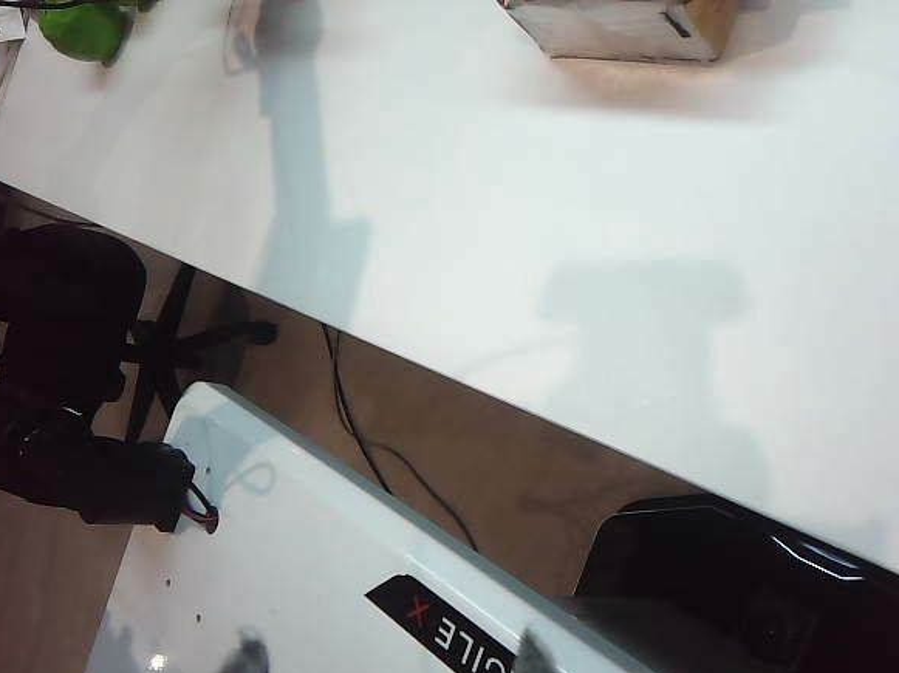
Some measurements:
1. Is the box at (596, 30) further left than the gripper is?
no
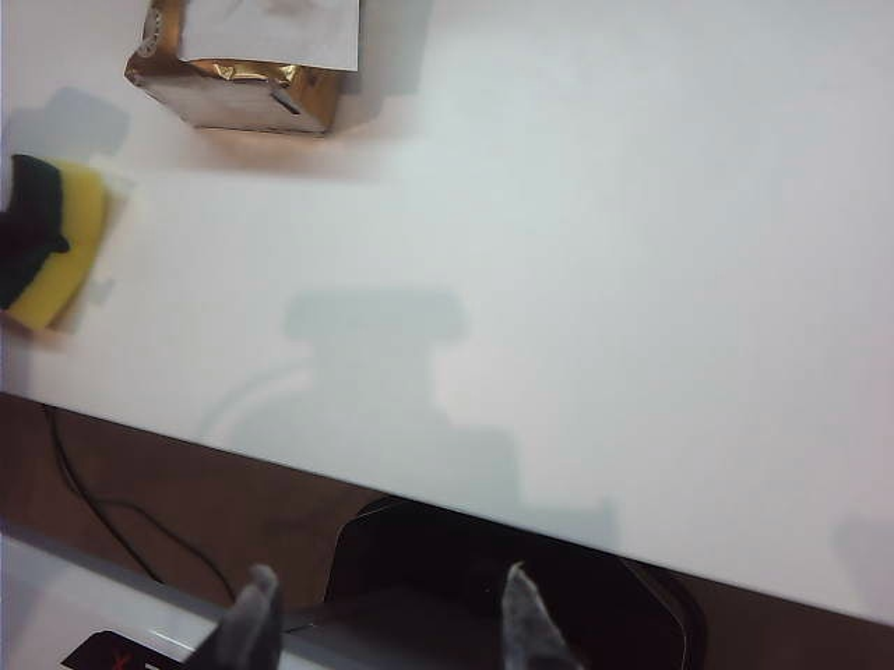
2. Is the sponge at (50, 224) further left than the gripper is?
yes
